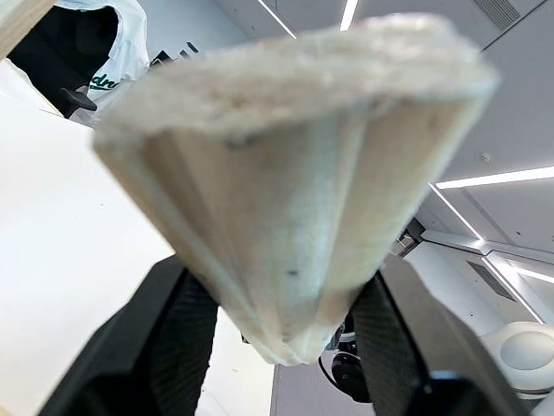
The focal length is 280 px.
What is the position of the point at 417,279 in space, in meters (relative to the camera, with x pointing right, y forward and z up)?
(0.033, 0.066, -0.017)

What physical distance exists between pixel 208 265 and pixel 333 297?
0.034 meters

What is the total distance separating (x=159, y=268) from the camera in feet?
0.233

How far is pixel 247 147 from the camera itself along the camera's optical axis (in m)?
0.042

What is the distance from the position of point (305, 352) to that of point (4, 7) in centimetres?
21.9

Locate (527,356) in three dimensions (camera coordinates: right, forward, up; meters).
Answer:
(0.217, 0.231, -0.128)

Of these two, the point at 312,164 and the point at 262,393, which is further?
the point at 262,393

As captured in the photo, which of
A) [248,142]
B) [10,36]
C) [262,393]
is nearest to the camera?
[248,142]

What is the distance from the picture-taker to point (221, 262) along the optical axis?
0.061 m

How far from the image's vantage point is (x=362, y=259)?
0.062m

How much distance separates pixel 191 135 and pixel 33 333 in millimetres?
304

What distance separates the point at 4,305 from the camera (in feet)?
0.782

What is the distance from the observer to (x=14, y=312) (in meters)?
0.240

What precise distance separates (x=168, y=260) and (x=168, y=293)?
13 mm

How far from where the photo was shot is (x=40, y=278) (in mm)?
288

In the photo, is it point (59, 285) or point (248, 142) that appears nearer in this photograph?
point (248, 142)

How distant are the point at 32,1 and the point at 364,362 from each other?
0.223m

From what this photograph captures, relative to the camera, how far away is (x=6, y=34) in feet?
0.496

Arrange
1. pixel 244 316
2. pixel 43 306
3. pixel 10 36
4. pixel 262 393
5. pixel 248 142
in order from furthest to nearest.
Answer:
pixel 262 393 → pixel 43 306 → pixel 10 36 → pixel 244 316 → pixel 248 142

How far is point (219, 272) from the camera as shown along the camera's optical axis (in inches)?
2.52

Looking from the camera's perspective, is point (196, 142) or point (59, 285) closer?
point (196, 142)

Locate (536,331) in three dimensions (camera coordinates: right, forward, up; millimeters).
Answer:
(235, 244, -111)
